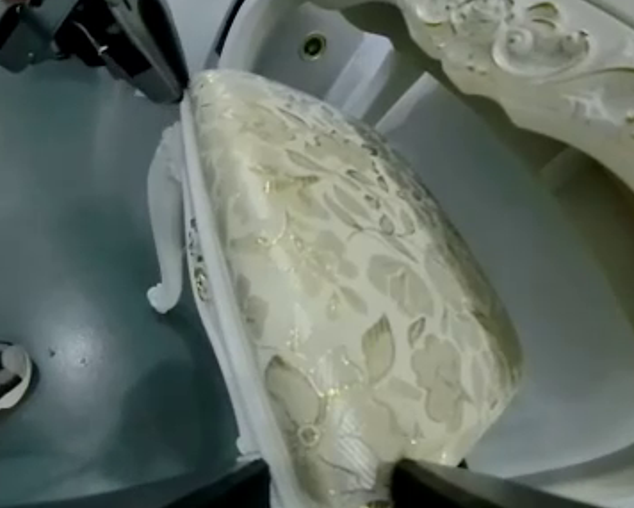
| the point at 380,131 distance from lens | 73.5 cm |
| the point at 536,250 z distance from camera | 42.2 cm |
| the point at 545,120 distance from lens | 11.6 cm |
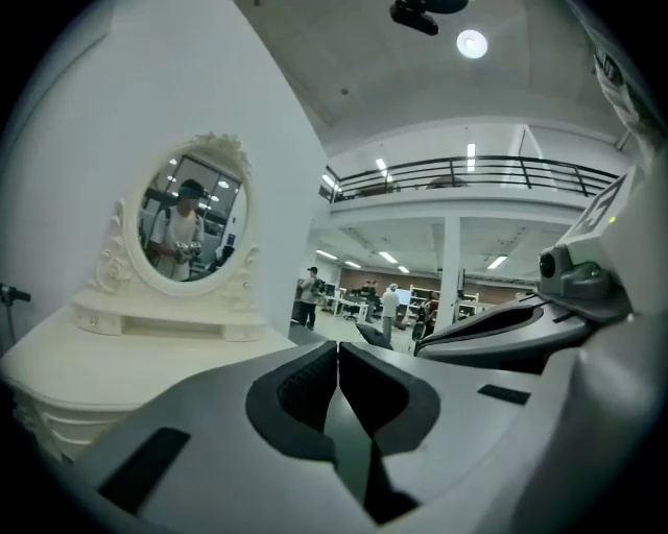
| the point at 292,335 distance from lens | 276.5 cm |
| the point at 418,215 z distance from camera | 228.1 cm |
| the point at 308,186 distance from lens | 97.1 cm |
